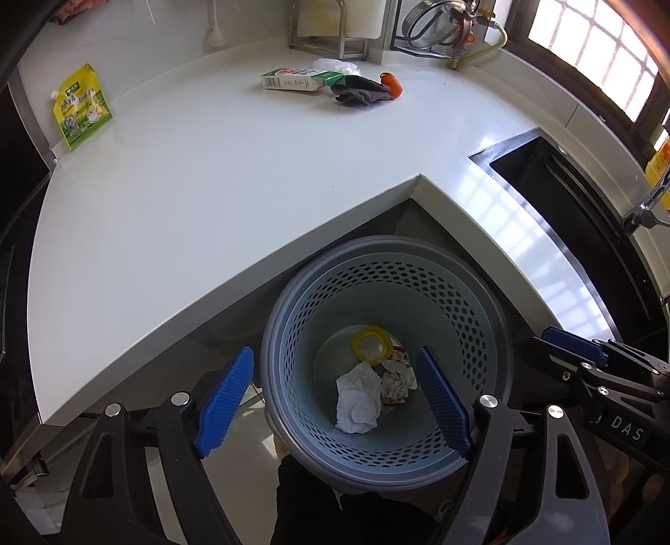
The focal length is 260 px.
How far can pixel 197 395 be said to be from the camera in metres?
0.076

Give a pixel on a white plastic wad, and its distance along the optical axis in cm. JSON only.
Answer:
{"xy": [335, 65], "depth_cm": 30.5}

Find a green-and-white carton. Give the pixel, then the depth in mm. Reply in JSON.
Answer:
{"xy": [293, 80], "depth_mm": 288}

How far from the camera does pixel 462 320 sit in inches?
12.03

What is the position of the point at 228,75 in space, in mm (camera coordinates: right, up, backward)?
(-220, 421, -366)

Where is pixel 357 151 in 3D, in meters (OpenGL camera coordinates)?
(0.023, 0.137, -0.247)

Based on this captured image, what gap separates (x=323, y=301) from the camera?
1.055ft

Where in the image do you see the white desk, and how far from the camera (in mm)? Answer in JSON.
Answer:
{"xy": [210, 201], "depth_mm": 204}

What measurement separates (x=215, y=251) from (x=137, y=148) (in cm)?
26.3

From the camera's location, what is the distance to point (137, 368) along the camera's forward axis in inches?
6.39

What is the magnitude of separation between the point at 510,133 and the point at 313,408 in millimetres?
583

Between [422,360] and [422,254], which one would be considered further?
[422,254]

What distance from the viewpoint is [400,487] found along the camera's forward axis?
6.71 inches

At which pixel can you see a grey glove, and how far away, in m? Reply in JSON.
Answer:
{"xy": [362, 92], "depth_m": 0.266}

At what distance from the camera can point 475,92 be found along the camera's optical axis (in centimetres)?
41.8

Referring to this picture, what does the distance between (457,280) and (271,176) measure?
0.233 meters

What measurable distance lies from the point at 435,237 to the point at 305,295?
0.167 m

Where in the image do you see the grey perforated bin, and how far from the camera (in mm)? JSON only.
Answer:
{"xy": [385, 336], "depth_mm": 478}

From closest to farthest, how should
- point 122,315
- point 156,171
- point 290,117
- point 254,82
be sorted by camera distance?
1. point 122,315
2. point 156,171
3. point 290,117
4. point 254,82

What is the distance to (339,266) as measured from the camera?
10.99 inches

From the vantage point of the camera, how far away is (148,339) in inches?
5.98

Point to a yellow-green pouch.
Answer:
(82, 107)

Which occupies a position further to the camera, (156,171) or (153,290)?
(156,171)
